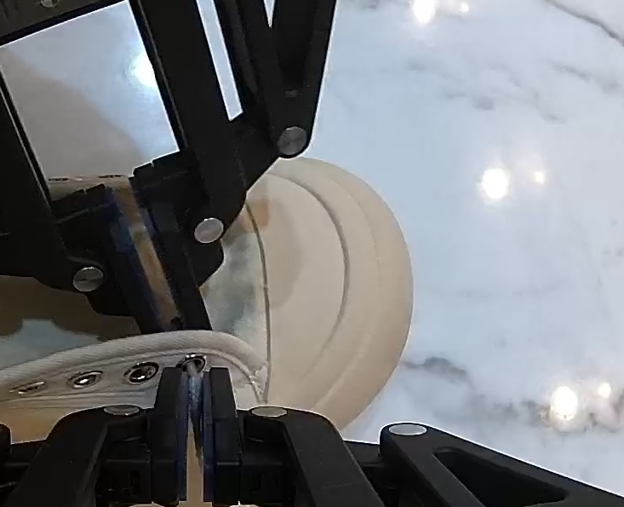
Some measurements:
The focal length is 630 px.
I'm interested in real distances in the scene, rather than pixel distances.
Length of the straight line joining the spot at [95, 219] and the spot at [140, 452]? Reply in plain English. Measured point to point, the spot at [95, 219] and the spot at [140, 452] are 7.1 centimetres apart.
Compare the depth of the spot at [60, 304] and the spot at [500, 375]; which is closer to the camera? Reply in plain English. Between the spot at [60, 304] and the spot at [500, 375], the one more in the foreground is the spot at [60, 304].
Relative to the spot at [586, 429], how far back does the spot at [530, 149] sit? Reply in plain English. The extra depth of the spot at [530, 149] over the spot at [586, 429] is 4.8 centimetres.
What distance separates the spot at [140, 452] from the camera? Reply in plain English. The camera depth at the spot at [140, 452] is 9.7 centimetres.
How much distance separates the camera from the spot at [447, 452]? Reply in plain English. The z-distance from the camera to the spot at [447, 452] is 9.0 centimetres.
